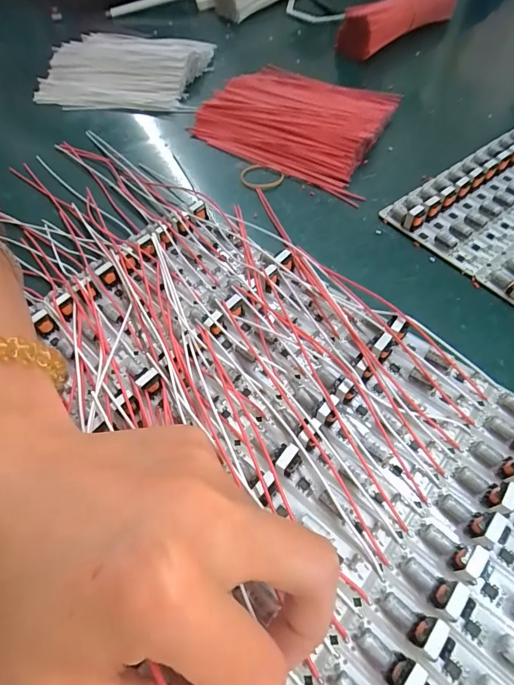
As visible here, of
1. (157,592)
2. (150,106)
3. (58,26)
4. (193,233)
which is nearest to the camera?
(157,592)

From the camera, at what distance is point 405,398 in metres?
0.18

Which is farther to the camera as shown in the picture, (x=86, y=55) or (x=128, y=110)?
(x=86, y=55)

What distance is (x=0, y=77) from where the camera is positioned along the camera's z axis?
2.213 ft

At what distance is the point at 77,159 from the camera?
0.31 m

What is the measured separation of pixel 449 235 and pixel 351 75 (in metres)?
0.27

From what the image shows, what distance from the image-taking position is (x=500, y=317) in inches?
8.32

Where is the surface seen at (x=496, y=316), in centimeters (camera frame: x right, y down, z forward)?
(13.4, -1.5, 21.2)

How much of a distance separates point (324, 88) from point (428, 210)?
18.6 cm

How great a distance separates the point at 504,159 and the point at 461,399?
7.48 inches

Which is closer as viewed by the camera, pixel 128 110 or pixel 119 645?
pixel 119 645

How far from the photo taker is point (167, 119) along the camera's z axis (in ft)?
1.12

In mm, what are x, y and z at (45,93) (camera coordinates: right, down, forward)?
(-207, -245, 374)

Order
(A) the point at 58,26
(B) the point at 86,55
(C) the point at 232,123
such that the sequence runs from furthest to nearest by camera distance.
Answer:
(A) the point at 58,26
(B) the point at 86,55
(C) the point at 232,123

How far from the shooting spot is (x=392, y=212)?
0.838 ft

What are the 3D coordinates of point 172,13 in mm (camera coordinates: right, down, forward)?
(-100, -391, 452)

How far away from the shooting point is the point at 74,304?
0.22m

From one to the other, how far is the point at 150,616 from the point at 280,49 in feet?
1.90

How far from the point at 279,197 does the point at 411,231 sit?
3.79 inches

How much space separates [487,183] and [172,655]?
1.031 ft

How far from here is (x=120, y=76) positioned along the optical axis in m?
0.37

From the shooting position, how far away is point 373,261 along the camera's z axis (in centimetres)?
24.0

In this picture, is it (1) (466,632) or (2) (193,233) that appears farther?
(2) (193,233)
